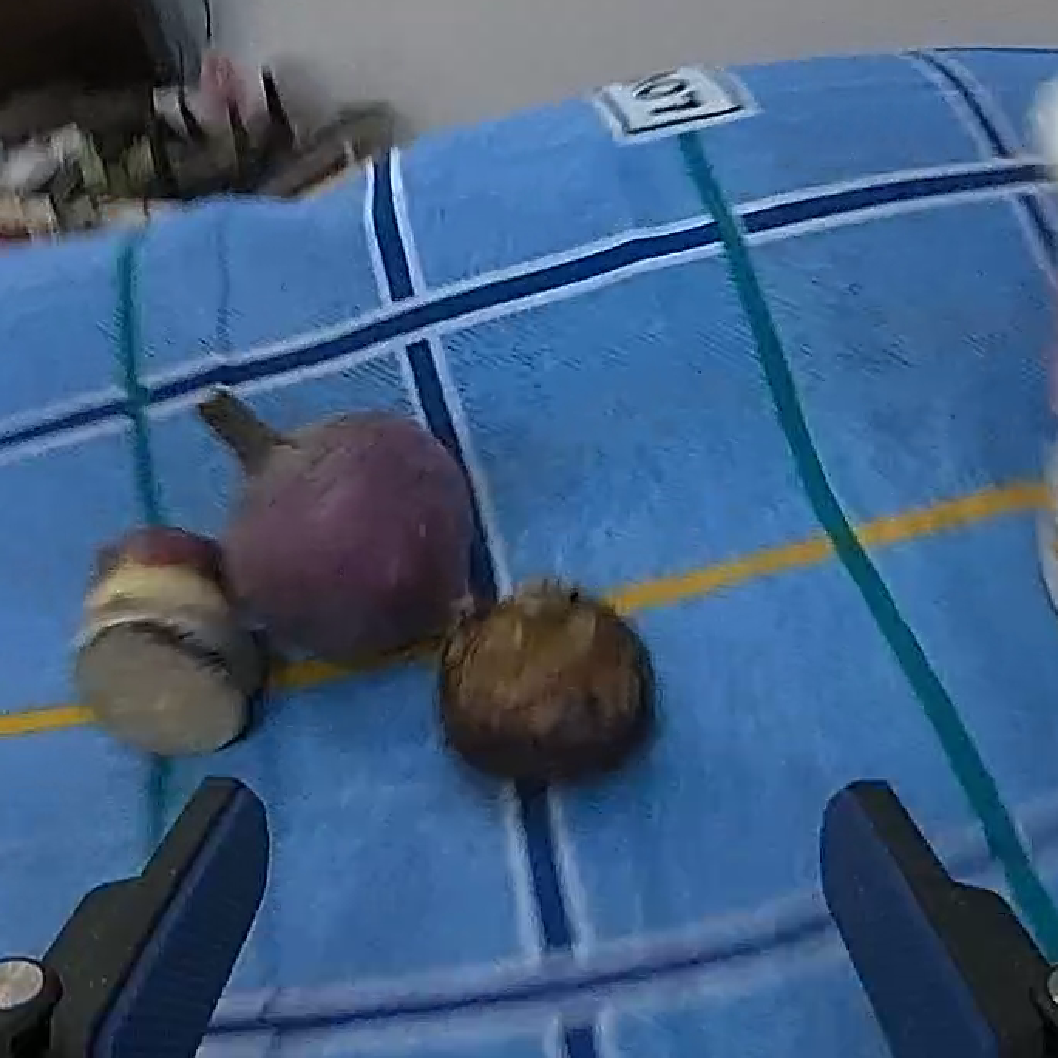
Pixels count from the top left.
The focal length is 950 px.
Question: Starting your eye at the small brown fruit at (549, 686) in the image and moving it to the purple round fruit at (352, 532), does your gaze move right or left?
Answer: left

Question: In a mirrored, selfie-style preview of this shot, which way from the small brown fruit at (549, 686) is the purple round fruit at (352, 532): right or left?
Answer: right

